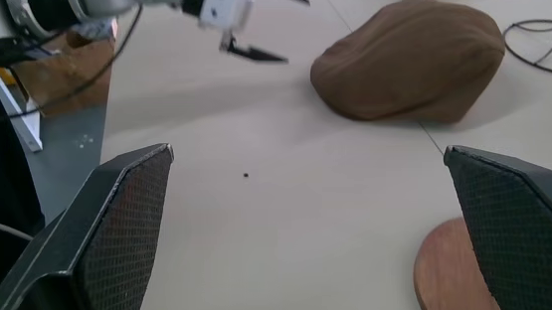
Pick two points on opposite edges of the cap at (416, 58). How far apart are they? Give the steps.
True size: about 22.1 cm
Endpoints: (320, 55), (501, 62)
Size in pixels = sqrt((501 - 320)^2 + (62 - 55)^2) = 181 px
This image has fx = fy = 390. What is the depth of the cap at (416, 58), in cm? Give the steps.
Distance from the camera = focal length * true size / size in pixels = 390 * 22.1 / 181 = 47.6 cm
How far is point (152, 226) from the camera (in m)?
0.09
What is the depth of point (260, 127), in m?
0.49
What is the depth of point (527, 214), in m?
0.07
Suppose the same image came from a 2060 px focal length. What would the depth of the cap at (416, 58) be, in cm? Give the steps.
Distance from the camera = focal length * true size / size in pixels = 2060 * 22.1 / 181 = 251.5 cm
